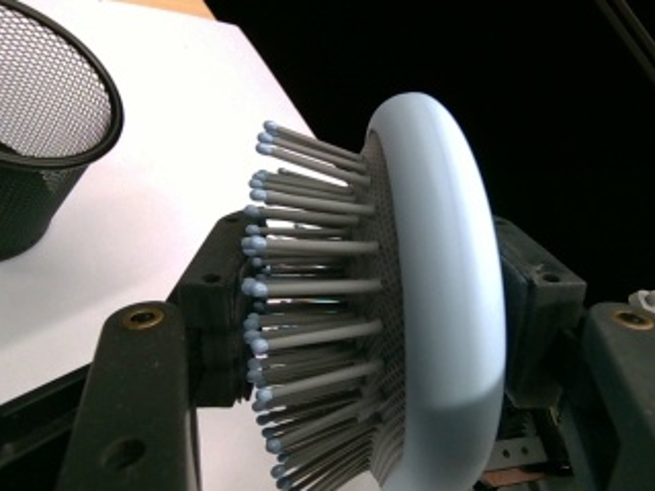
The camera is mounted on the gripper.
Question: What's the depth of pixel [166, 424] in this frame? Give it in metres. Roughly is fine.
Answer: About 0.05 m

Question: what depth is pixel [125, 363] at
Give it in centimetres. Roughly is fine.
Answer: About 7 cm

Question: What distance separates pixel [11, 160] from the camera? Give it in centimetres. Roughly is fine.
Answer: About 17 cm

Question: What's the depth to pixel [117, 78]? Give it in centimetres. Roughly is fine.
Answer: About 36 cm

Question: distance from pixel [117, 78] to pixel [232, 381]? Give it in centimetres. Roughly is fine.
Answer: About 35 cm

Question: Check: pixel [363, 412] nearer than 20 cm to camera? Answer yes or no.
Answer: Yes

